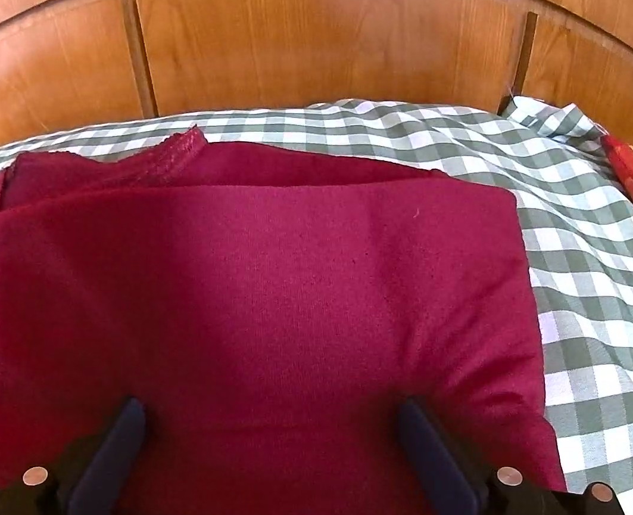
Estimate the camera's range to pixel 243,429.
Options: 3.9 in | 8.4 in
3.9 in
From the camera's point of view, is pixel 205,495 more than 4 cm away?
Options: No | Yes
Yes
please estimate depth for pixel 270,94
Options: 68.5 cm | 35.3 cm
35.3 cm
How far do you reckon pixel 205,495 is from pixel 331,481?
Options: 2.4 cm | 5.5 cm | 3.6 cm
3.6 cm
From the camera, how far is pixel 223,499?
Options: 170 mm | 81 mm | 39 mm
81 mm
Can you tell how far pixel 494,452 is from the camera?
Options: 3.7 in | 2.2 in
3.7 in
